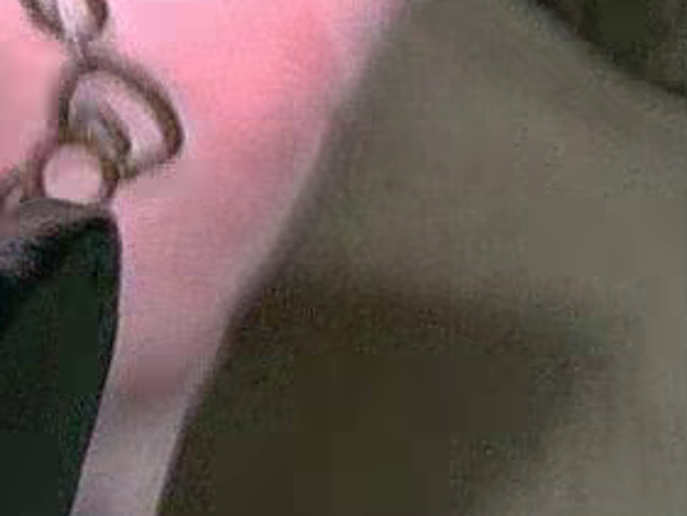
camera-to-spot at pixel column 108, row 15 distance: 16.3 cm
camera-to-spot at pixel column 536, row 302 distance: 49.6 cm
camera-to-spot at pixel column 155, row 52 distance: 16.5 cm
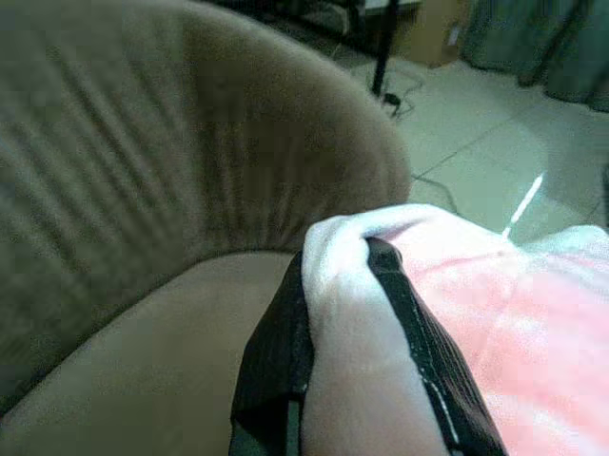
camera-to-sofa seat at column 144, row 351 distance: 48.6 cm
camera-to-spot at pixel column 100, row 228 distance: 46.2 cm
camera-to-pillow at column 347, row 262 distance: 7.1 cm
